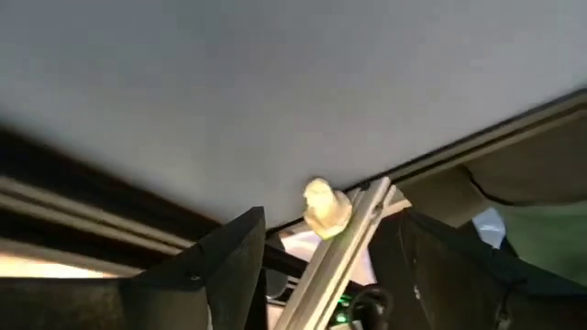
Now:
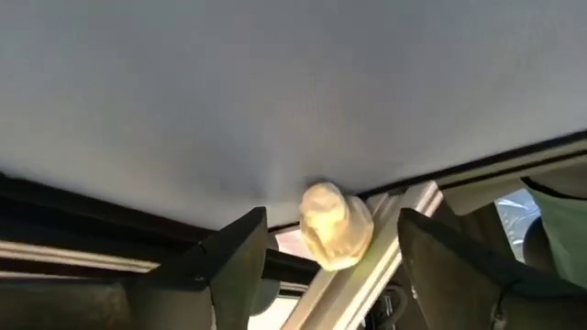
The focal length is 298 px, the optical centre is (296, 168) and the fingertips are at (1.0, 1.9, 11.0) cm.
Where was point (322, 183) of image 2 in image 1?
[317, 178]
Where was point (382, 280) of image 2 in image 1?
[361, 243]
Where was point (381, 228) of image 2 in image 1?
[356, 211]
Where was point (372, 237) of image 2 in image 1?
[352, 215]
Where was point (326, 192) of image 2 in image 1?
[320, 183]
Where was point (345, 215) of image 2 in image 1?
[333, 200]
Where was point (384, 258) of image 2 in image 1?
[361, 229]
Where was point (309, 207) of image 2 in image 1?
[309, 192]
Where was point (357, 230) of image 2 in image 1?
[341, 210]
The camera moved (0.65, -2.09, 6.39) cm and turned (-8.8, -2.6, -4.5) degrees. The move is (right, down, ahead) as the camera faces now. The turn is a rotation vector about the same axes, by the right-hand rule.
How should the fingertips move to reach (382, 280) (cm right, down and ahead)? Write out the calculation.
Match in image 1: (361, 243)
Lens distortion: small
With the camera's turn undone = (361, 243) rotated by (8.8, 2.6, 4.5) degrees = (369, 202)
Disparity in y = 202 − 280 = -78 px
Pixels from centre = 202 − 168 = 34 px
Depth = (focal length × move down − pixels from centre × move ahead) / disparity = (298 × (-2.09) − 34 × 6.39) / (-78) = (-622.82 − 217.26) / (-78) = -840.08 / (-78) = 10.8 cm
Right of the camera = (x − centre x) × depth / focal length = (382 − 296) × 10.8 / 298 = 3.1 cm
Down from the camera = (y − centre y) × depth / focal length = (280 − 168) × 10.8 / 298 = 4.1 cm
Offset = (right, down, depth) − fingertips = (3.1, 4.1, 10.8) − (1.0, 1.9, 11.0) = (2.1, 2.2, -0.2) cm
Is that point where the fingertips would close? no
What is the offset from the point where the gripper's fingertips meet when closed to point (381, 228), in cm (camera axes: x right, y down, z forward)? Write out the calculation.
Match in image 1: (356, 211)
Lens distortion: small
With the camera's turn undone = (356, 211) rotated by (8.8, 2.6, 4.5) degrees = (368, 170)
Disparity in y = 170 − 228 = -58 px
Pixels from centre = 170 − 168 = 2 px
Depth = (focal length × move down − pixels from centre × move ahead) / disparity = (298 × (-2.09) − 2 × 6.39) / (-58) = (-622.82 − 12.78) / (-58) = -635.6 / (-58) = 11.0 cm
Right of the camera = (x − centre x) × depth / focal length = (381 − 296) × 11.0 / 298 = 3.1 cm
Down from the camera = (y − centre y) × depth / focal length = (228 − 168) × 11.0 / 298 = 2.2 cm
Offset = (right, down, depth) − fingertips = (3.1, 2.2, 11.0) − (1.0, 1.9, 11.0) = (2.1, 0.3, 0.0) cm
Is that point where the fingertips would close? maybe
